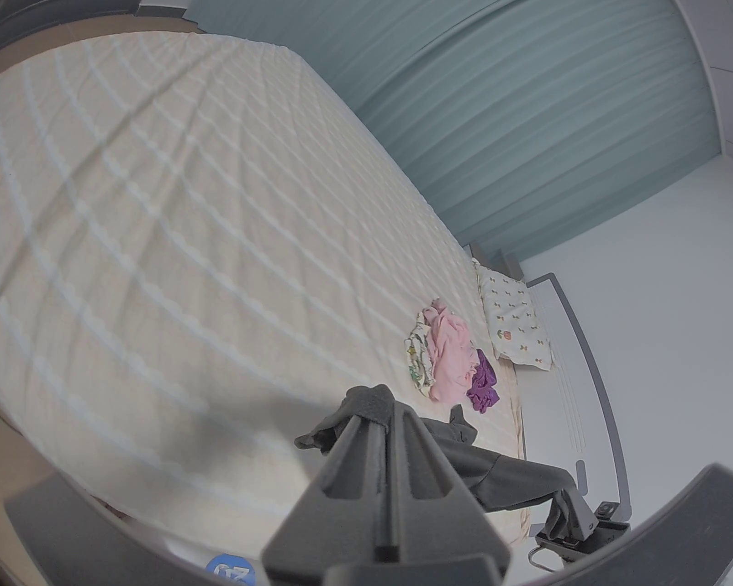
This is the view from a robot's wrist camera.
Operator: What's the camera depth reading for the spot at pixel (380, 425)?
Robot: The spot at pixel (380, 425) sits about 7.8 centimeters away.
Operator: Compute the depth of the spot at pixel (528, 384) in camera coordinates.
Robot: Around 104.0 centimeters.
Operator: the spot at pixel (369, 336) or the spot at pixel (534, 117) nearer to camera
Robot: It's the spot at pixel (369, 336).
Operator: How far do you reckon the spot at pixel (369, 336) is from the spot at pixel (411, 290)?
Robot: Looks like 25.9 centimeters.
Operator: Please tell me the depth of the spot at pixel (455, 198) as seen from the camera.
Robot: 149.2 centimeters from the camera.
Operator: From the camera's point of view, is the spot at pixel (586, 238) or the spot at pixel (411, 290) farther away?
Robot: The spot at pixel (586, 238) is the farther one.
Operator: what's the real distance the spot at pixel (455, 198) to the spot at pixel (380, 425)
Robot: Around 168.9 centimeters, point to point.
